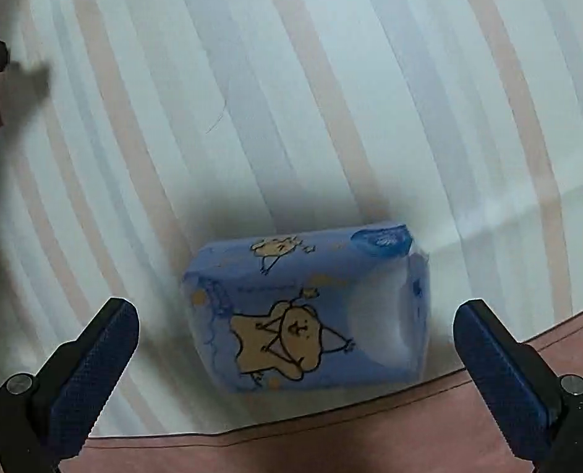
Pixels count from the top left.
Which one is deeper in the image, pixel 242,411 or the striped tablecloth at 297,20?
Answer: pixel 242,411
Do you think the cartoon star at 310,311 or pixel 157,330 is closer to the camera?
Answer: the cartoon star at 310,311
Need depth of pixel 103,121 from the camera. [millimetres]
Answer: about 164 mm
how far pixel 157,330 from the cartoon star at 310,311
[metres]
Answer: about 0.095 m
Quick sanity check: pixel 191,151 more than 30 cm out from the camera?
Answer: no
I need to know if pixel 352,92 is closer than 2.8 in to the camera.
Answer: no
